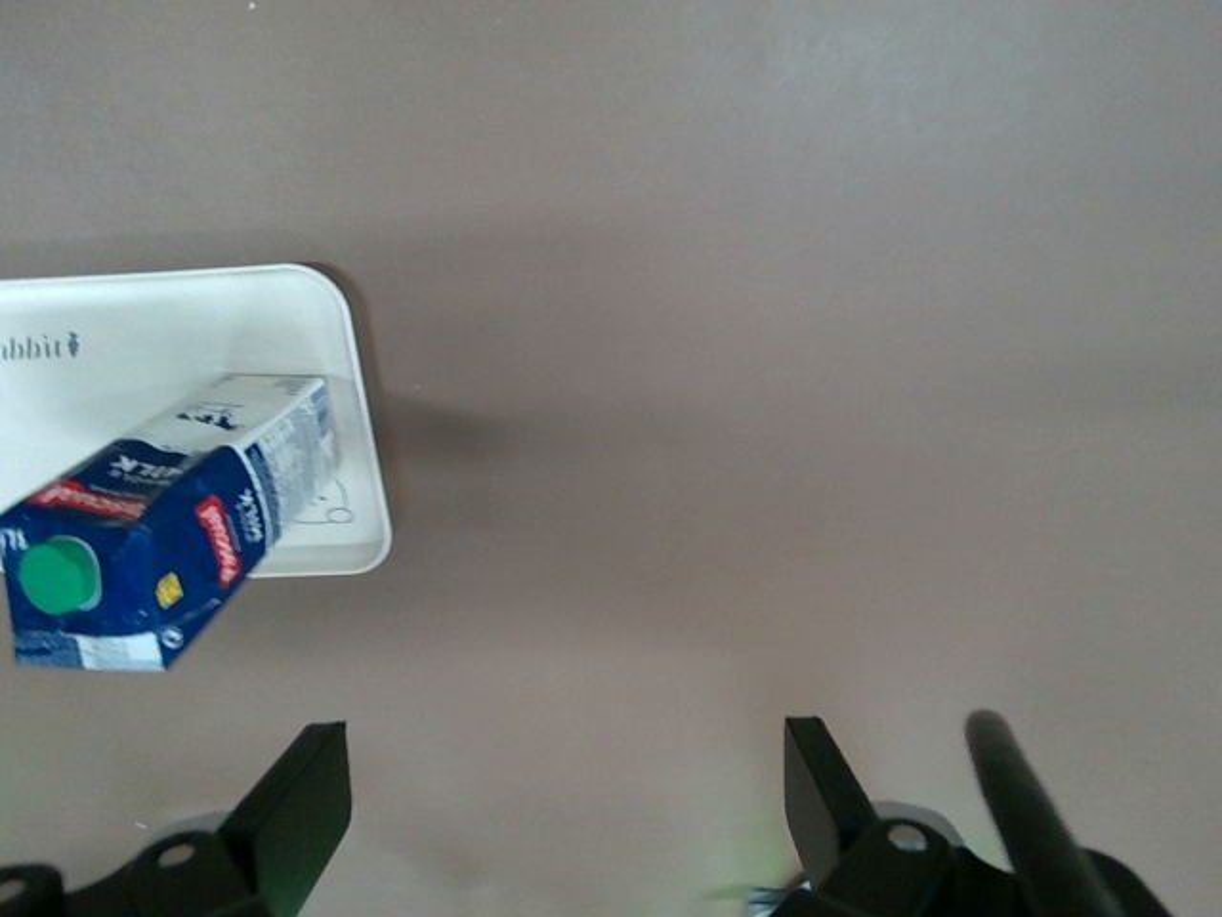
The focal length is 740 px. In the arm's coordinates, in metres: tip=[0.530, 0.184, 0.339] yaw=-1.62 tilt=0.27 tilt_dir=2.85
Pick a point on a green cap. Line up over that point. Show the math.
Green cap: at (58, 574)
Going straight down, the gripper lands at: (627, 358)
Gap right in the picture ≈ -0.231 m
Gap up in the picture ≈ -0.038 m
Picture right, in the arm's axes = (cos(yaw), sin(yaw)) = (cos(-1.62), sin(-1.62)) = (-0.049, -0.999)
Picture up, in the arm's axes = (-sin(yaw), cos(yaw)) = (0.999, -0.049)
Move = gap right × picture right + gap up × picture up = -0.231 × (-0.049, -0.999) + (-0.038) × (0.999, -0.049) = (-0.027, 0.233) m
Goal = tip + move = (0.530, 0.184) + (-0.027, 0.233) = (0.503, 0.417) m
Distance to move = √((-0.027)² + 0.233²) = 0.235 m
Lined up to begin with (within 0.02 m)? 0.235 ≥ 0.02, so no
